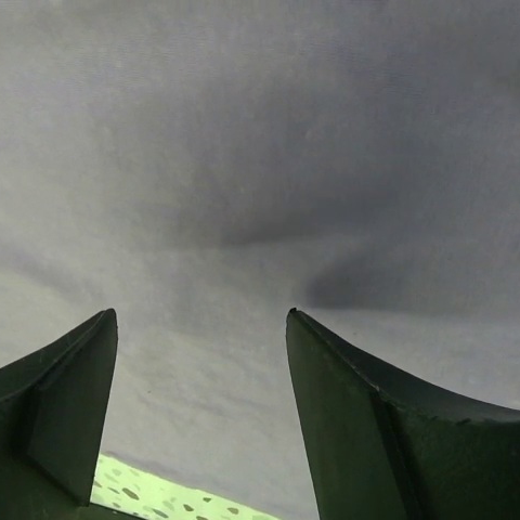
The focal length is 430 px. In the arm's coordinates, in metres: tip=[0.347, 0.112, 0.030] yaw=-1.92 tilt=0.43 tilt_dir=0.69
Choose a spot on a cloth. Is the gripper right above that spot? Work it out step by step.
Cloth: pixel (207, 167)
Going straight down, the gripper lands at: (222, 278)
Offset right in the picture ≈ -0.006 m
Offset up in the picture ≈ 0.046 m
Picture right, in the arm's axes = (cos(yaw), sin(yaw)) = (cos(-1.92), sin(-1.92)) = (-0.342, -0.940)
Picture up, in the arm's axes = (-sin(yaw), cos(yaw)) = (0.940, -0.342)
Move = offset right · picture right + offset up · picture up = -0.006 · (-0.342, -0.940) + 0.046 · (0.940, -0.342) = (0.045, -0.010) m
Target = tip + move = (0.347, 0.112) + (0.045, -0.010) = (0.392, 0.102) m
Length of the move = √(0.045² + (-0.010)²) = 0.046 m
Lined up (within 0.02 m)? 0.046 ≥ 0.02, so no
